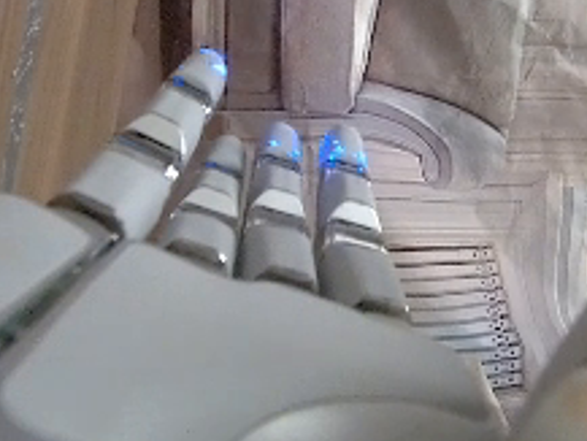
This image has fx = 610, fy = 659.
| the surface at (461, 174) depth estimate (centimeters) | 61.8 |
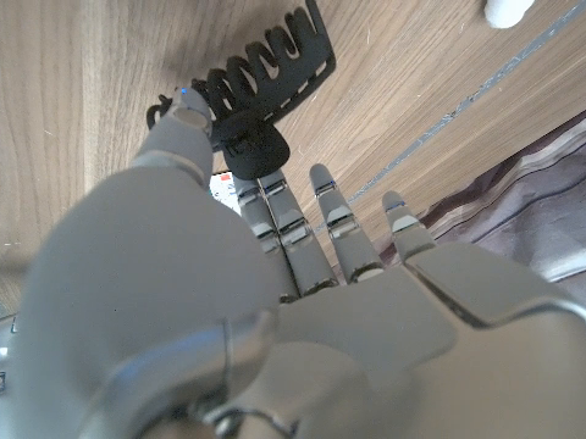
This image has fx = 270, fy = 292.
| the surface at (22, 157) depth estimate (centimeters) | 23.5 |
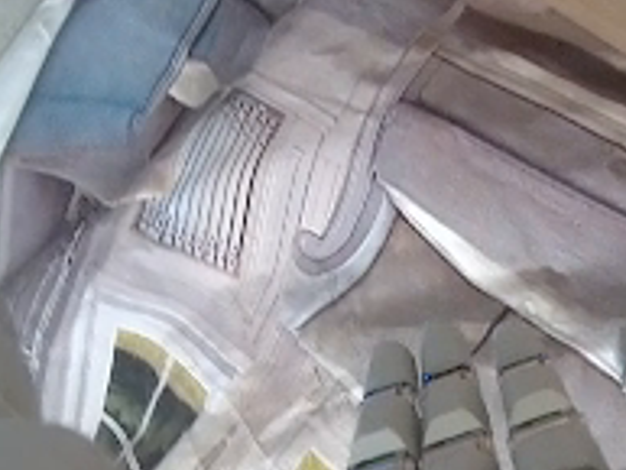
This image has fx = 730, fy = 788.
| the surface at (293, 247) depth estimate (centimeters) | 78.8 |
